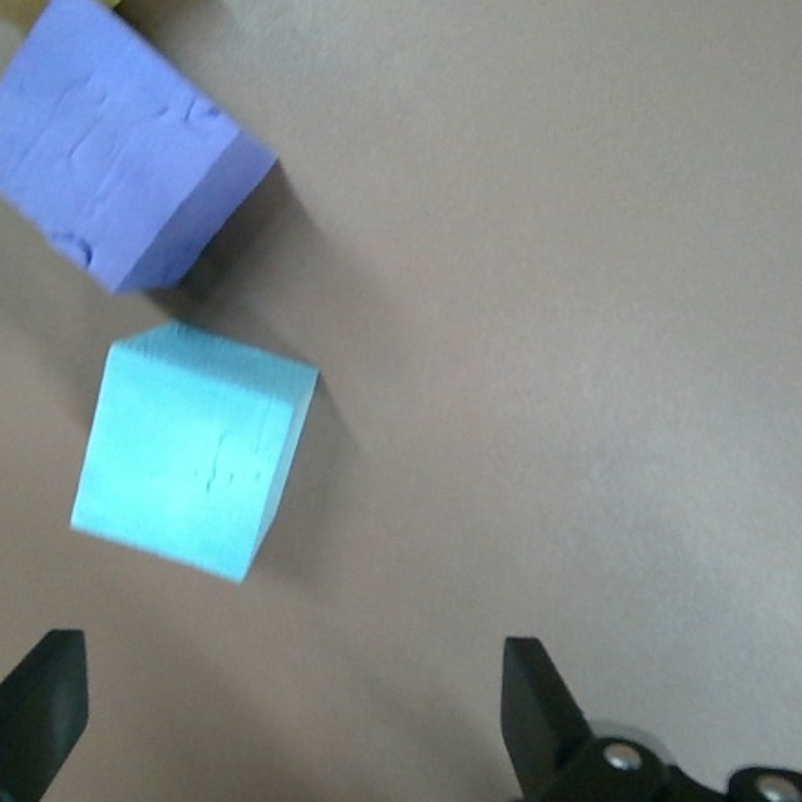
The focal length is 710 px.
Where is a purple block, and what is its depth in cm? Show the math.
Position in the image: (112, 163)
Edges: (39, 228), (175, 70)
Apparent size = √((175 - 39)² + (228 - 70)²) = 208 px
Actual size ≈ 6.0 cm
Depth = focal length · actual size / apparent size = 710 · 6.0 / 208 = 20.5 cm
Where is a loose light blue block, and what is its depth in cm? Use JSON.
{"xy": [192, 448], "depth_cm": 21.7}
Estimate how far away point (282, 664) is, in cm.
29.6
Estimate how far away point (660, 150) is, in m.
0.240
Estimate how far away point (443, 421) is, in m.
0.267
